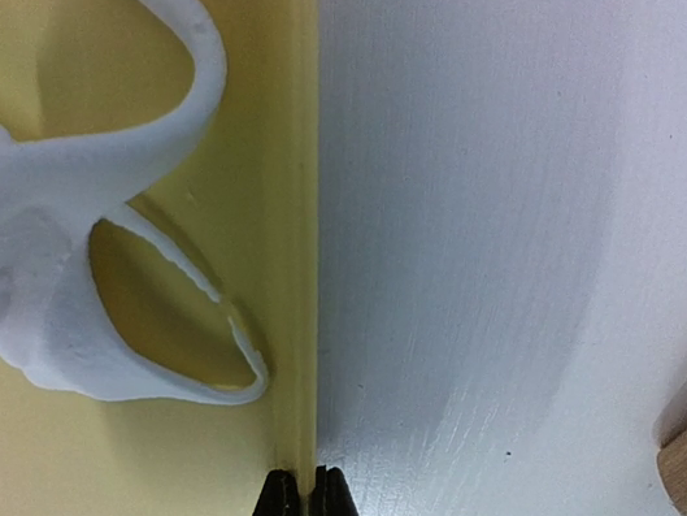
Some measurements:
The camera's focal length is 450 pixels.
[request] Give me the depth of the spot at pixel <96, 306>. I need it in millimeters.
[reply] about 74 millimeters
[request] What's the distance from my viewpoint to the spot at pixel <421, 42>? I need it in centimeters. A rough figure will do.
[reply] about 7 centimeters
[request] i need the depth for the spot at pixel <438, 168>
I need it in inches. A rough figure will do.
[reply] about 3 inches
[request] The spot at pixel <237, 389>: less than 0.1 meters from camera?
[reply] yes
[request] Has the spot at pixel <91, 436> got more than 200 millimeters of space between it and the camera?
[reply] no
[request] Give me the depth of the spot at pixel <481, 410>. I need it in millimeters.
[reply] about 93 millimeters
